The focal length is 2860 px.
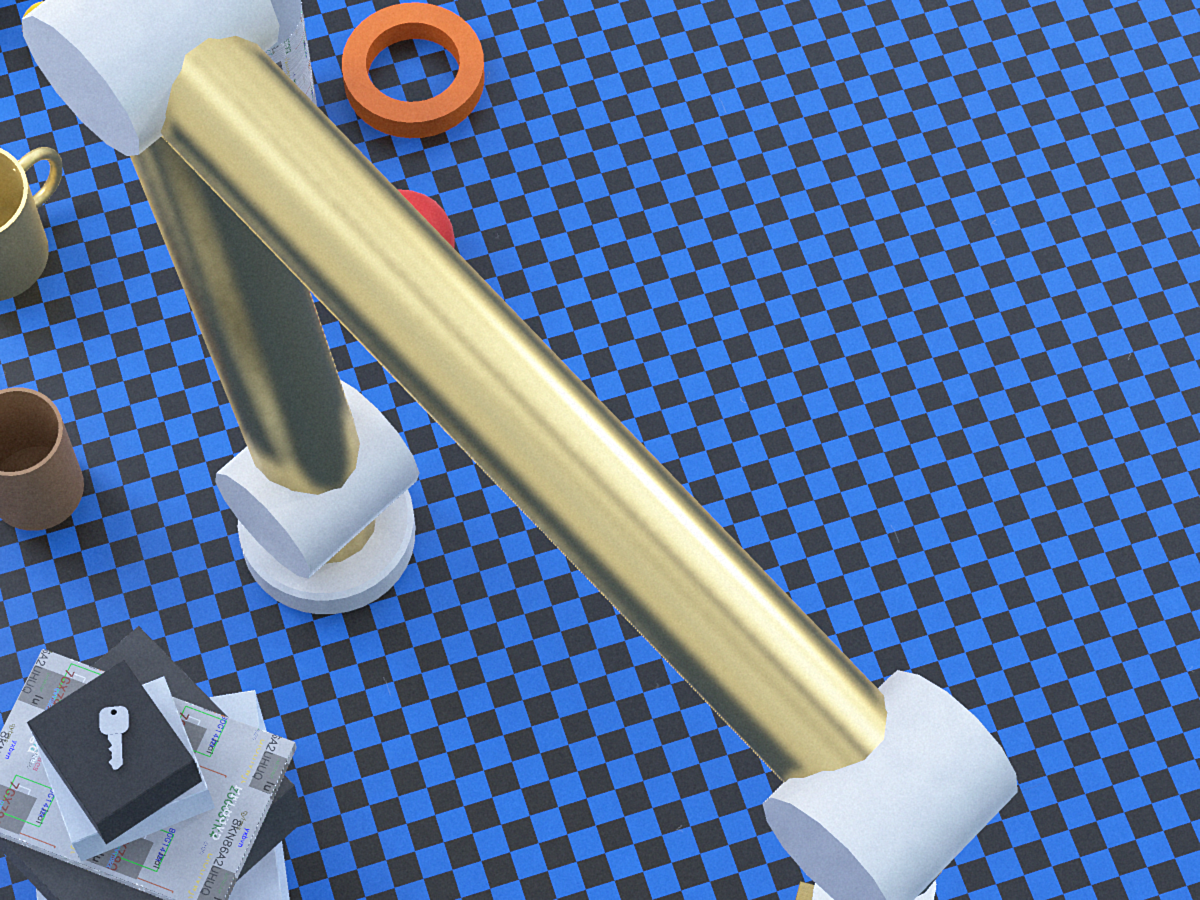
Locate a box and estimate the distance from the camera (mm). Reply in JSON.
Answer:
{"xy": [89, 755], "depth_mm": 1799}

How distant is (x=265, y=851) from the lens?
1.942 m

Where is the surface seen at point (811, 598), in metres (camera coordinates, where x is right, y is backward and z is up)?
(0.158, -2.136, -0.111)

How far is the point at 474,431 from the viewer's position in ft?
5.294

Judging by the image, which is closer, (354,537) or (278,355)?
(278,355)

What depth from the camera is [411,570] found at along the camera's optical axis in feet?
7.031

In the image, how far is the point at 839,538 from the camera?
84.91 inches

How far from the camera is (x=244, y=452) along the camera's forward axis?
2.038 meters

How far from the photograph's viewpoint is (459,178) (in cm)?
228.9

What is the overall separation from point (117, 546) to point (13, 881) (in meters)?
0.266

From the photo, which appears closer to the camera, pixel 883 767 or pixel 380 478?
pixel 883 767

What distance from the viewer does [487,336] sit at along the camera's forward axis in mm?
1608

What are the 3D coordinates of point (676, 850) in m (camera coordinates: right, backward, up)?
(0.055, -2.051, -0.287)

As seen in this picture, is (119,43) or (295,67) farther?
(295,67)

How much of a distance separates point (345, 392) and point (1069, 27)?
0.720m

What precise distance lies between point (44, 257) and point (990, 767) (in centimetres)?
97.0

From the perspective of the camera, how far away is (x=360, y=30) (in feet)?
7.614

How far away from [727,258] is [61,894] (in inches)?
29.43
